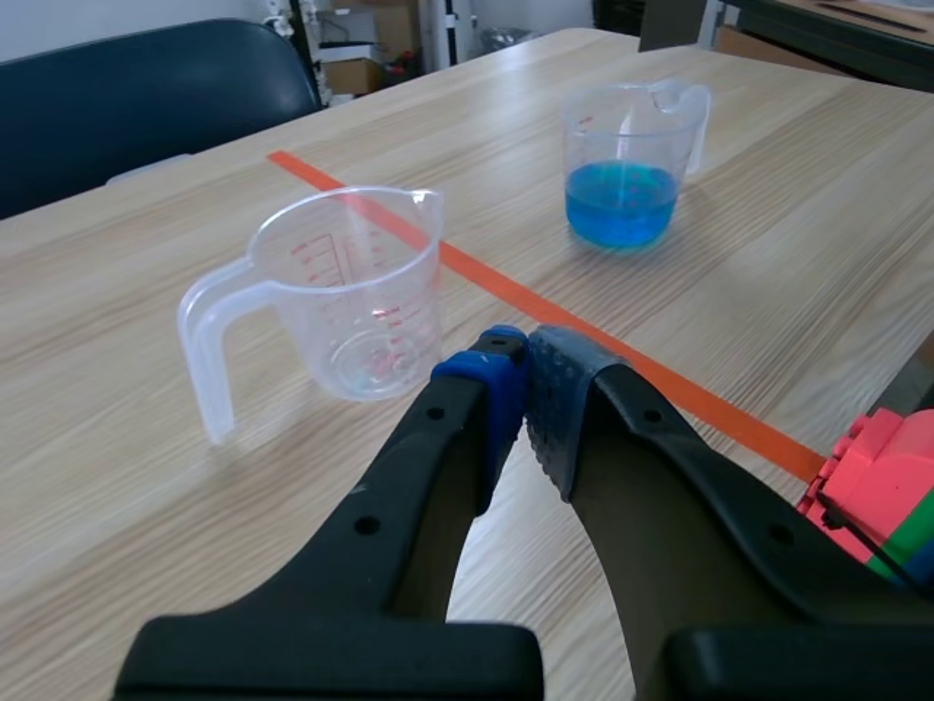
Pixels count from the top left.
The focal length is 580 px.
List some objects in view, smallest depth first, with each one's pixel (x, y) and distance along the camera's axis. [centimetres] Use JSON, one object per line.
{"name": "orange tape strip", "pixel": [753, 434], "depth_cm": 28.0}
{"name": "clear plastic measuring cup", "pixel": [350, 275], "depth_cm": 32.3}
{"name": "clear plastic measuring cup", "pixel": [629, 149], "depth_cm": 35.3}
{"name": "dark blue chair", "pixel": [73, 120], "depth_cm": 63.5}
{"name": "cardboard box", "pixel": [731, 41], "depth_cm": 99.4}
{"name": "cardboard box", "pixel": [362, 76], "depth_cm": 218.7}

